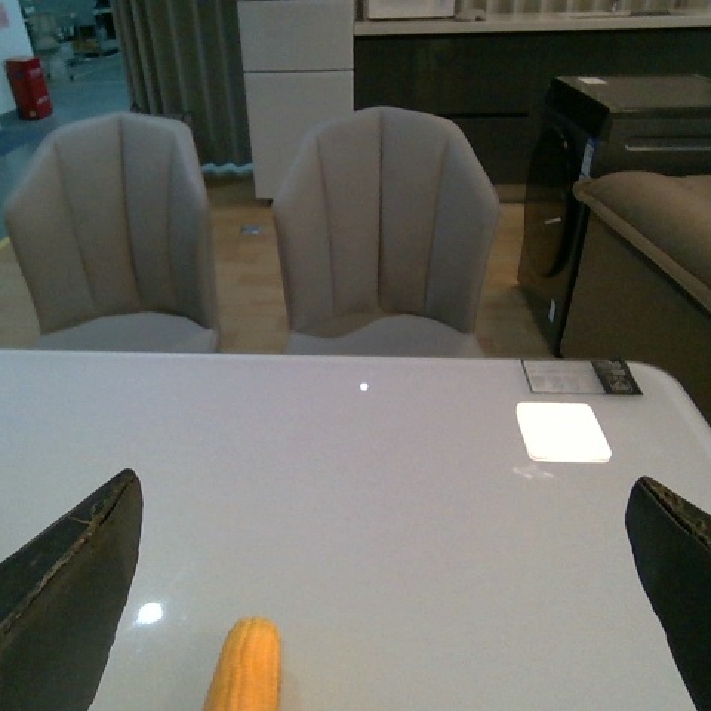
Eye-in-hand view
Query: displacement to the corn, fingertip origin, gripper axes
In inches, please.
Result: Left: 2.5 inches, down: 11.1 inches, forward: 5.6 inches.
